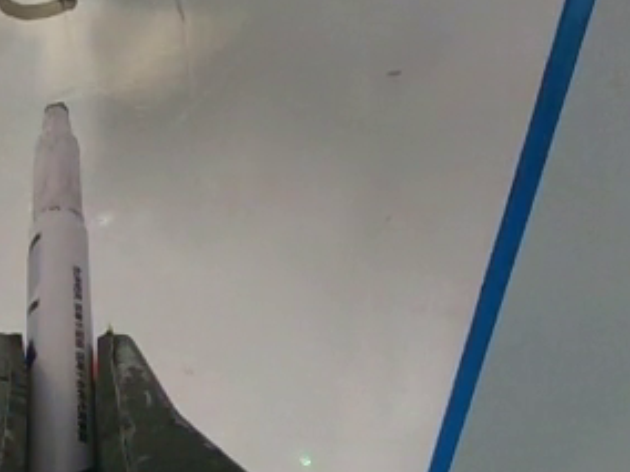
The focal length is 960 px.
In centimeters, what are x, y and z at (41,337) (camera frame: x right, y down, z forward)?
(-3.8, 1.4, 12.9)

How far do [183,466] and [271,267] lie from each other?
155 millimetres

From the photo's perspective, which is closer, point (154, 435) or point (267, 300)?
point (154, 435)

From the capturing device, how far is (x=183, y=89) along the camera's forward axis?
0.695 feet

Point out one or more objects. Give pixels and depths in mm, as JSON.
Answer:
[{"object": "white marker pen", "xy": [54, 231], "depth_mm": 148}]

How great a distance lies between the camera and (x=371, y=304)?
0.258 metres

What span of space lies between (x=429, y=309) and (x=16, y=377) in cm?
16.0

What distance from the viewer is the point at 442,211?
0.243 metres

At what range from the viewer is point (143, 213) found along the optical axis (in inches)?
9.06

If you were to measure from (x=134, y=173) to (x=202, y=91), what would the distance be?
0.087ft

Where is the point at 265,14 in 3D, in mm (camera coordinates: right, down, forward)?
(-11, -46, 204)

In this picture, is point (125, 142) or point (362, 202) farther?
point (362, 202)

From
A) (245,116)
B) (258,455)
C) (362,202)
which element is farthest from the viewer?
(258,455)

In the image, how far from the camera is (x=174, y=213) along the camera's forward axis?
23.2 centimetres

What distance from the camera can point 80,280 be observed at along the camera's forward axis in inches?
5.67

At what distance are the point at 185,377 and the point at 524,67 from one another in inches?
4.62

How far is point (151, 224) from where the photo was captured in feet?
0.762

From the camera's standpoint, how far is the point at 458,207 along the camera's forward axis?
24.3cm
